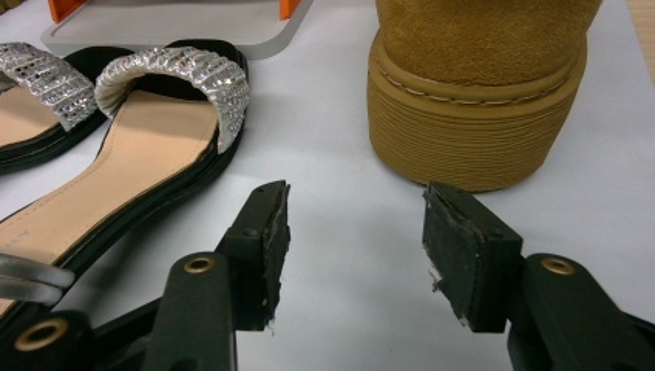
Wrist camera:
### What's the depth of the tan suede boot near x=475, y=85 in this frame? [centimetres] Use a full sentence.
The distance between the lens and the tan suede boot near x=475, y=85 is 11.5 cm.

### Camera-wise, the point at x=445, y=328 or the point at x=155, y=53, which is closer? Use a full sentence.
The nearer to the camera, of the point at x=445, y=328 and the point at x=155, y=53, is the point at x=445, y=328.

### How far is the point at x=281, y=313 from where the picture was taken? [centimetres] Use a full sentence.
The image puts the point at x=281, y=313 at a depth of 13.3 cm.

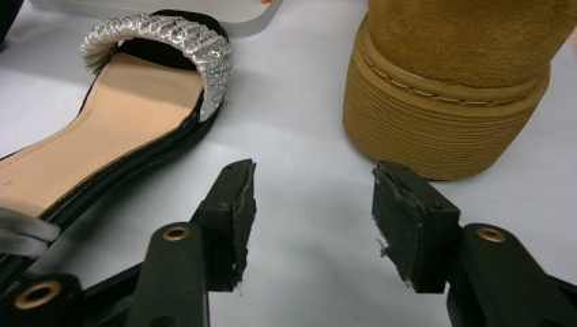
### What's the depth of the flat sandal near x=128, y=128 in this frame? [centimetres] Use a full sentence.
The distance between the lens and the flat sandal near x=128, y=128 is 15.1 cm.

### Camera-wise, the point at x=332, y=34 or the point at x=427, y=100, which is closer? Use a full sentence.
The nearer to the camera, of the point at x=332, y=34 and the point at x=427, y=100, is the point at x=427, y=100.

### How far is the point at x=332, y=188 from where the picture was taken? [centimetres] Use a full sentence.
The image puts the point at x=332, y=188 at a depth of 14.6 cm.

